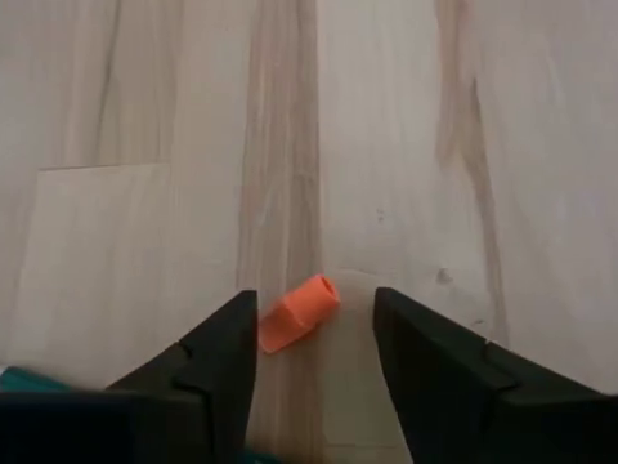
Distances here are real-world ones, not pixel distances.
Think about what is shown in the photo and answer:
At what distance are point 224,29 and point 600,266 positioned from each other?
133 mm

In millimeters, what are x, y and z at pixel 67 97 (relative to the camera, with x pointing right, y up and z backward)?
(-84, 47, -137)

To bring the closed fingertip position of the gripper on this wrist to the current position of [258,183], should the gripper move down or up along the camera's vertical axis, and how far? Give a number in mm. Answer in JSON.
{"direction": "up", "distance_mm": 34}

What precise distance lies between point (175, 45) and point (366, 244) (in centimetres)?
9.4

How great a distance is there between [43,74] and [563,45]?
0.560 feet

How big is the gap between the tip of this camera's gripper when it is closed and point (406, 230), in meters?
0.033

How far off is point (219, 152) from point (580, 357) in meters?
0.111

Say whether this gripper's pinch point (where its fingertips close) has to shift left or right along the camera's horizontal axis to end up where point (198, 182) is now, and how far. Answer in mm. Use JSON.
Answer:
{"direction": "left", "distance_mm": 35}

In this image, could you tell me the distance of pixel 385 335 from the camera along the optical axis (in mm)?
98

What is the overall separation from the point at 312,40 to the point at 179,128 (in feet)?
0.170

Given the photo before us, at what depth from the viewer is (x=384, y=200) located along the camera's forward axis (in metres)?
0.121

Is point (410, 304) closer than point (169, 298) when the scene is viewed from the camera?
Yes

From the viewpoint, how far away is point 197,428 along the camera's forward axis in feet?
0.174

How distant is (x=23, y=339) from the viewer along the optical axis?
0.381ft

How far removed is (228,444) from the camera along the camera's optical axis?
0.071 meters

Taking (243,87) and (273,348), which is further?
(243,87)

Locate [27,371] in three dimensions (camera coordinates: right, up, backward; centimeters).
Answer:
(-8.1, -4.0, -11.3)

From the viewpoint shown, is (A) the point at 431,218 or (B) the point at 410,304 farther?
(A) the point at 431,218

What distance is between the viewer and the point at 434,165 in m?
0.123

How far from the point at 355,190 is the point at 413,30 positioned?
5.7cm

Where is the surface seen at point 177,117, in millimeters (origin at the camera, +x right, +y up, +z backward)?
(-43, 37, -132)

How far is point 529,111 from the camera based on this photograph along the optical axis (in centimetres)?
12.5

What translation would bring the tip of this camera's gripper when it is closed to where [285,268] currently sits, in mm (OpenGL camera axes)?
(-8, 9, -8)

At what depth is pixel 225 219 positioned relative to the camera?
4.81 inches

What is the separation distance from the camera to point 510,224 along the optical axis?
0.384 feet
